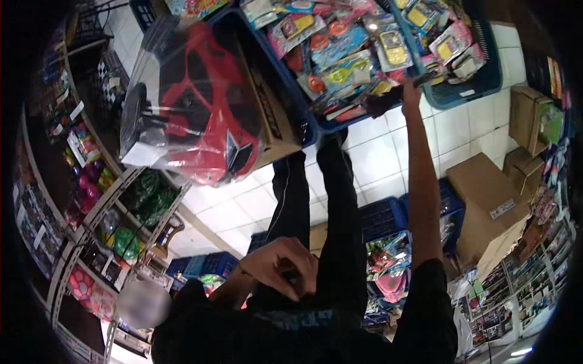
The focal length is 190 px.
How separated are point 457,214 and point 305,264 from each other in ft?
4.89

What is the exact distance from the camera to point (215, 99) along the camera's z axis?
0.37 metres

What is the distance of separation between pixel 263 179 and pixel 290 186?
662mm

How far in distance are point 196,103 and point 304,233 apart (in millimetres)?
494

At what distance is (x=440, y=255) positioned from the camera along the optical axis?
22.7cm

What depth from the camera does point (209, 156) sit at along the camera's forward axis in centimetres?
38.4

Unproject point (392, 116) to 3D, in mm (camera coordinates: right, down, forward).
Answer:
(553, -377, 948)

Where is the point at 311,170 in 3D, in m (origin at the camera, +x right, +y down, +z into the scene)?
(0.092, -0.072, 1.276)

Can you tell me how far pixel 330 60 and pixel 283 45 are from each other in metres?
0.15

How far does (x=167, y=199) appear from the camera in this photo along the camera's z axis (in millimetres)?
1060

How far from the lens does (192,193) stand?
5.232 ft

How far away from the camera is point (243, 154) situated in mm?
424

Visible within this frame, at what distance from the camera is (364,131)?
0.98 m

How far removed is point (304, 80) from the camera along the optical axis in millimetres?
570

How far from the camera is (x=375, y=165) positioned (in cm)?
111.8

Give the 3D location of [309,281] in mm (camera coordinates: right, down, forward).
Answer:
(13, 113, 189)
